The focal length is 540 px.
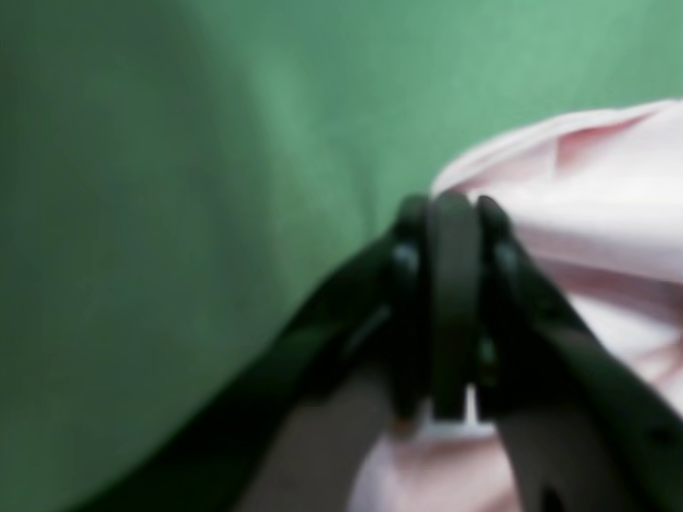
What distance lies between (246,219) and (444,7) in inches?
4.18

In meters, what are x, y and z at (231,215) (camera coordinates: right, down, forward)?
(-0.033, -0.013, 0.177)

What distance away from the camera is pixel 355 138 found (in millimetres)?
183

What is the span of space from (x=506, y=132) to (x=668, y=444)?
145 millimetres

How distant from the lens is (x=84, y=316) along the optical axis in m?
0.170

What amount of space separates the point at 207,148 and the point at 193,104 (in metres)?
0.016

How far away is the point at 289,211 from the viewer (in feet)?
0.582

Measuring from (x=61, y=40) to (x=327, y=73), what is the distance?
0.276ft

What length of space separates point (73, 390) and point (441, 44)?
0.529 ft

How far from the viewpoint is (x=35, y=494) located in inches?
6.32

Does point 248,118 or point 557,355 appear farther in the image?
point 248,118

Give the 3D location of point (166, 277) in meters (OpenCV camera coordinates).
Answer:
(-0.051, 0.007, 0.173)

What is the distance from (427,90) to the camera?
0.187 m

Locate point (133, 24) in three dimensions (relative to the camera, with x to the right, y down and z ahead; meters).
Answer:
(-0.067, -0.076, 0.191)

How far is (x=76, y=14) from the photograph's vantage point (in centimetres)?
19.2

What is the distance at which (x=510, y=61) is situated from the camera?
189 millimetres

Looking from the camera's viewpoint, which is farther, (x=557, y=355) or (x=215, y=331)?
(x=215, y=331)

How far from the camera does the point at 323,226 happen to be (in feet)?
0.577

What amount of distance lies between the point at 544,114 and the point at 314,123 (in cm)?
8.2

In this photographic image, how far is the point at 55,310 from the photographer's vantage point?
171 millimetres
